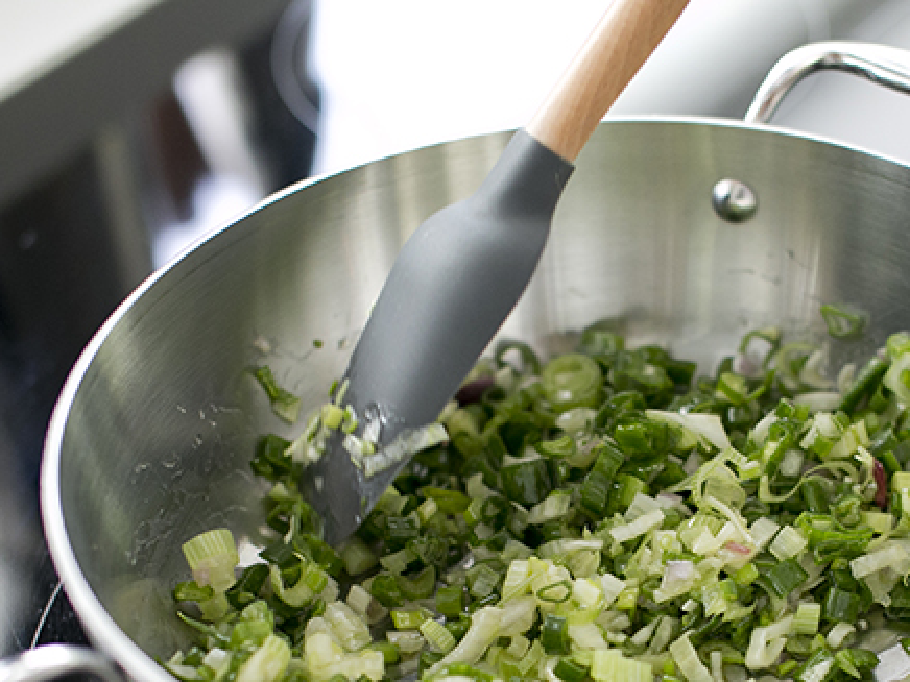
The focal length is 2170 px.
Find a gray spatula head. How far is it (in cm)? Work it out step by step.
Pixel: (439, 320)
Opposite edges: (326, 537), (539, 144)
Apparent size = √((539 - 326)² + (537 - 144)²) = 447 px
Actual size ≈ 11.2 cm
Distance from the camera = focal length · actual size / apparent size = 2170 · 11.2 / 447 = 54.4 cm
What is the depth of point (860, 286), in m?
0.595
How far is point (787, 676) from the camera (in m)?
0.530
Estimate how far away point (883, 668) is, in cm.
53.6
